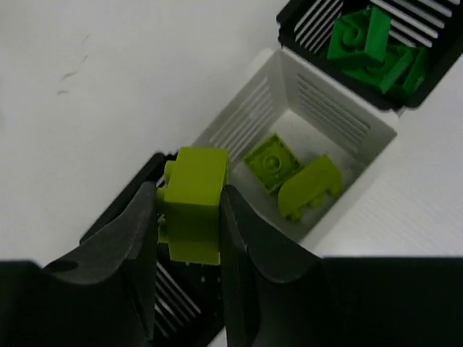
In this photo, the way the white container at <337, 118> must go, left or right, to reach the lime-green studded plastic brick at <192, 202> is left.
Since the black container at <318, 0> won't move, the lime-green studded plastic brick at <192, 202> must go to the right in the image to meet it.
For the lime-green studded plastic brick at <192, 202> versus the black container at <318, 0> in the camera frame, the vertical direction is down.
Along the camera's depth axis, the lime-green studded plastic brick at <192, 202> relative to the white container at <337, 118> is closer.
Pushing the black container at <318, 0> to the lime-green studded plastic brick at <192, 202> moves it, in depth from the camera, closer
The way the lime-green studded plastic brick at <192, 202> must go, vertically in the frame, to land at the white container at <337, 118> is up.
